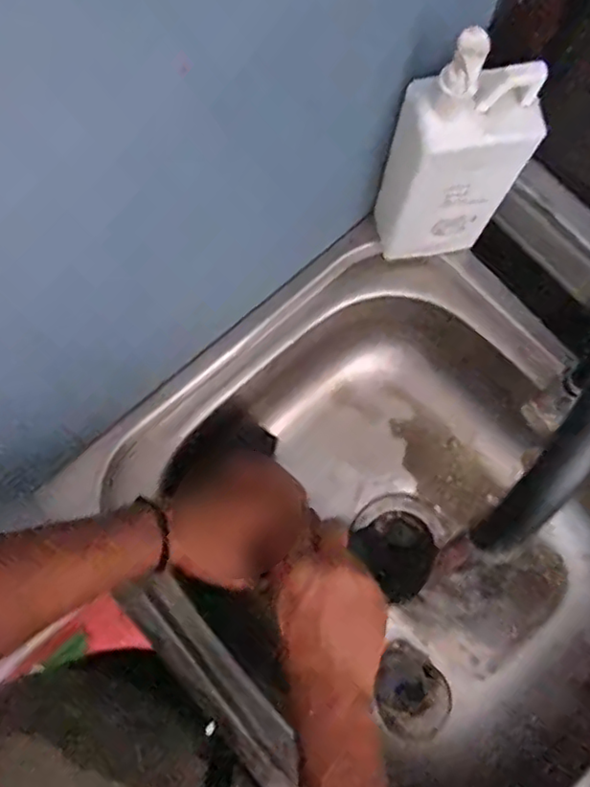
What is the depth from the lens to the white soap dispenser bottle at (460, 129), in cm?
50.3
